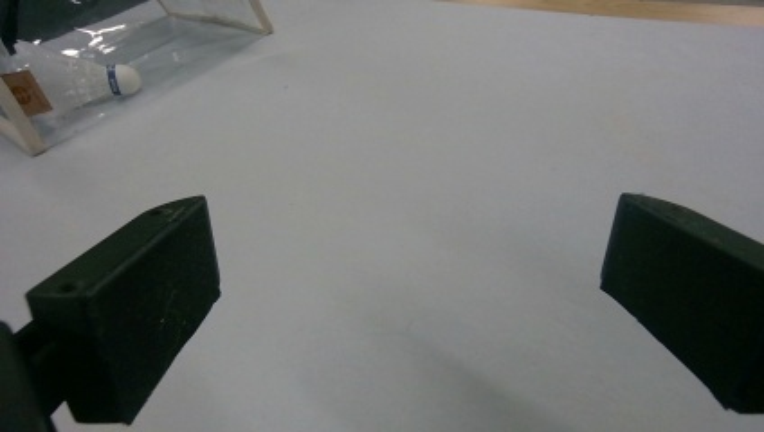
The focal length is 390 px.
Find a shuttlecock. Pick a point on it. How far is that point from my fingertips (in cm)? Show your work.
Where the fingertips would meet: at (412, 238), depth: about 11.2 cm
Shuttlecock: at (78, 83), depth: about 33.1 cm
Forward = object depth - fingertip depth = 33.1 - 11.2 = 21.9 cm
Right of the fingertips: about -26.7 cm
Down from the fingertips: about -11.9 cm
Straight-line distance = sqrt(forward^2 + right^2 + down^2) = sqrt(21.9^2 + (-26.7)^2 + (-11.9)^2) = 36.5 cm
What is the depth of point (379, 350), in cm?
15.6
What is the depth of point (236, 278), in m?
0.194
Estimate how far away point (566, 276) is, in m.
0.166
